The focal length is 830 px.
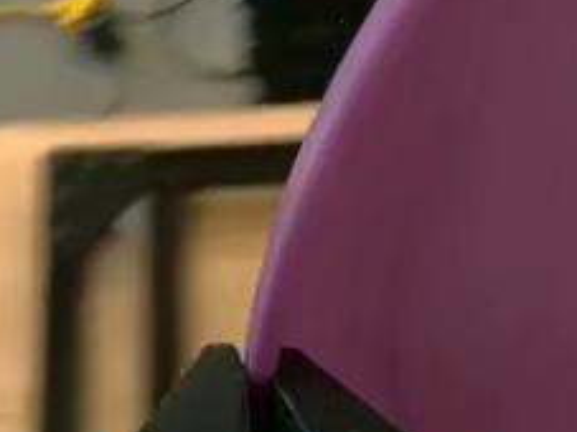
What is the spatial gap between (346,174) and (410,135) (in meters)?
0.014

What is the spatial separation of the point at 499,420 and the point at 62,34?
143.1 centimetres

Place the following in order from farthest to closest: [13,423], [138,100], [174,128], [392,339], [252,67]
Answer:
[138,100], [252,67], [174,128], [13,423], [392,339]

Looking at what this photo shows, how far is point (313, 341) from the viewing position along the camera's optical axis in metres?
0.107

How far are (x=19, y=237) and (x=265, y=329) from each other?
0.376 meters

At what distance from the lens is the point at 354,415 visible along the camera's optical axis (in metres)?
0.085

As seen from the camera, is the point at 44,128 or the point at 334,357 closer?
the point at 334,357

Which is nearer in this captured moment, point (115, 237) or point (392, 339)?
point (392, 339)

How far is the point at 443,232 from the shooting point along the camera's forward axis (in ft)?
0.380

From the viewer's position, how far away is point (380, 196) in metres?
0.107

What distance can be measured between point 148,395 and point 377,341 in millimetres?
306

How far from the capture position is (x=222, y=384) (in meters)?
0.091

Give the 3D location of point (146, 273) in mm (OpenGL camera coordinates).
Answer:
(-74, -30, -421)

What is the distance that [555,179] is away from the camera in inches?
4.75

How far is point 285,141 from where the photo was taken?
0.443 meters

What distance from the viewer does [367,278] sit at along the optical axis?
0.363ft

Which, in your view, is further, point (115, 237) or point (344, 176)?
point (115, 237)

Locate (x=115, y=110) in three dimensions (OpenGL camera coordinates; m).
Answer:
(-0.298, 0.180, -1.391)

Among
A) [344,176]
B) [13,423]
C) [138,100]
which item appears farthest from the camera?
[138,100]

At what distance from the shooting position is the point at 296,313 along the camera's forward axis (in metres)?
0.101

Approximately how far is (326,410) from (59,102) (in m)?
1.390

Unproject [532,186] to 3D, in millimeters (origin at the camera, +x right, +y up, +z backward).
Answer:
(33, 4, -120)

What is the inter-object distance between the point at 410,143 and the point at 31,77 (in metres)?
1.412
